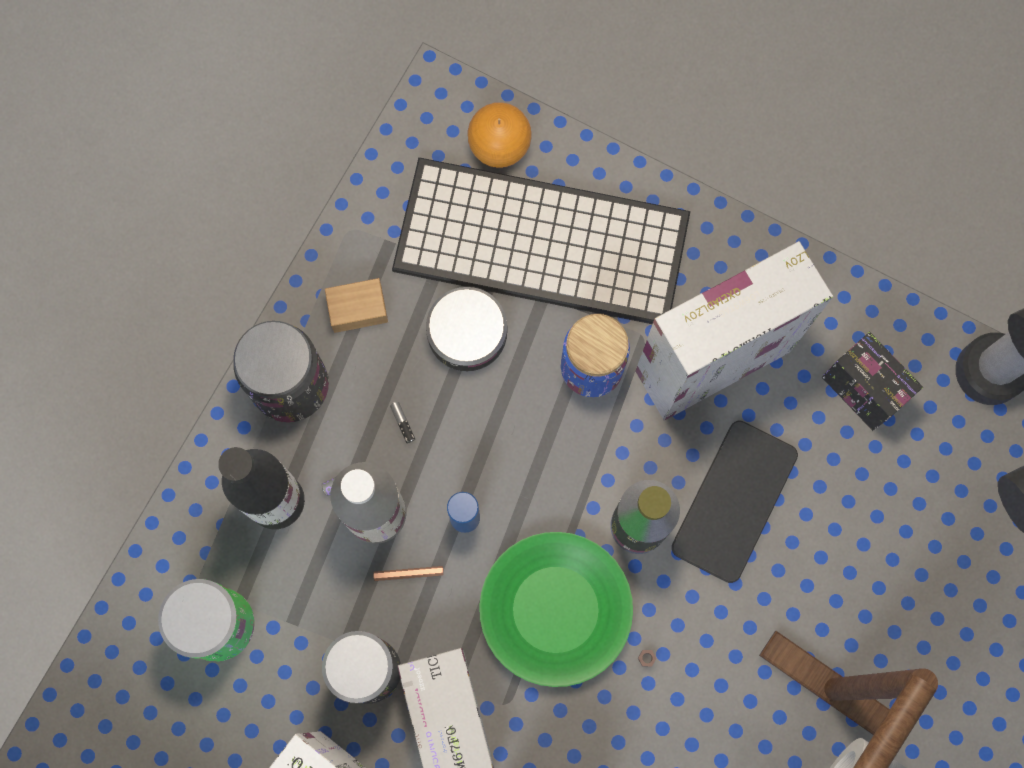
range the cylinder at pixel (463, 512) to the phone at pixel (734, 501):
1 foot.
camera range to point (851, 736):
5 feet.
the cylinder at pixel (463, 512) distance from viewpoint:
5 feet.
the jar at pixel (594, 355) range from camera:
5 feet.
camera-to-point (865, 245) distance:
8 feet.
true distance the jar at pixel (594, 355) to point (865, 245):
4 feet.
